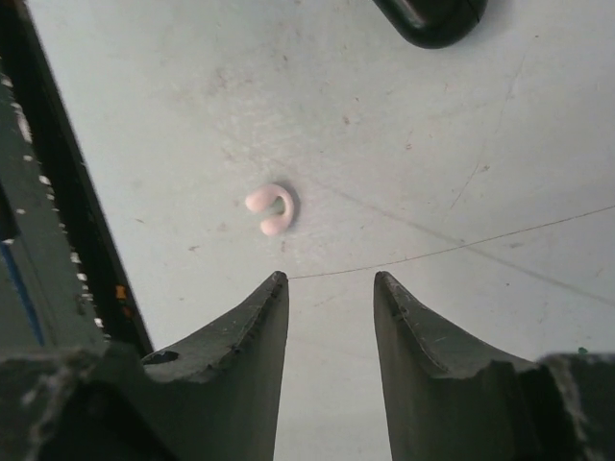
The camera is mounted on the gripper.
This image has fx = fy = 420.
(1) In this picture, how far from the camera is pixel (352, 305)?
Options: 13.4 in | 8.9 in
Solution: 8.9 in
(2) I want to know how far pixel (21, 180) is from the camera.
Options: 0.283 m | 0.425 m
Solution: 0.283 m
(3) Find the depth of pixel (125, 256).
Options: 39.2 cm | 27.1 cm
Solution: 27.1 cm
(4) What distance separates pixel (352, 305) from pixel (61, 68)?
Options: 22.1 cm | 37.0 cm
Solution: 22.1 cm
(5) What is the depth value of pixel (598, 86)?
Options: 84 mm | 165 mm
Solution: 165 mm
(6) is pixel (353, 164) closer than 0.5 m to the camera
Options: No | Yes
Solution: Yes
